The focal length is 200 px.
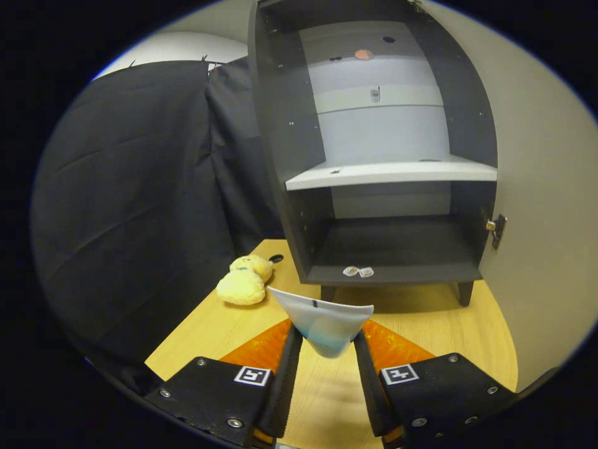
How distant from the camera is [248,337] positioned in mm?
356

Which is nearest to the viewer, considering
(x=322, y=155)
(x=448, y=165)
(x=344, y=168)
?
(x=448, y=165)

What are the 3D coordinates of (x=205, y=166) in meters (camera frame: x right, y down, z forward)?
(-0.463, -0.323, 0.889)

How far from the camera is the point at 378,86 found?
38.8cm

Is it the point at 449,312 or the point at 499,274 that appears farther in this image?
the point at 449,312

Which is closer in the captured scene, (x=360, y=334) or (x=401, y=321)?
(x=360, y=334)

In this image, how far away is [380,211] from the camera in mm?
501

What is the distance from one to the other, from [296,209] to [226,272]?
30.40 inches

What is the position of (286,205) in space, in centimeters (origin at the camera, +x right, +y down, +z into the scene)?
(-2.0, -3.2, 30.3)

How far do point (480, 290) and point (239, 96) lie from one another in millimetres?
1316

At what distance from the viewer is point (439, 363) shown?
0.169 ft

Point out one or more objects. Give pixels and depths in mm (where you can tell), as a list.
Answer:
- light wooden table [325,393]
- yellow plush toy [244,281]: 437 mm
- white shelf [389,174]: 243 mm
- small latch [496,230]: 183 mm

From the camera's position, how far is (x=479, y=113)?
0.190 metres

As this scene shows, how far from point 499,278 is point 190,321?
651 millimetres

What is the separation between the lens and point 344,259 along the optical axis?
0.364m

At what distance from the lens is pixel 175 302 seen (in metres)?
0.743

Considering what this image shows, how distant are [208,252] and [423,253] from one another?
2.870 ft

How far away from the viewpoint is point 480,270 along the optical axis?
0.225 meters
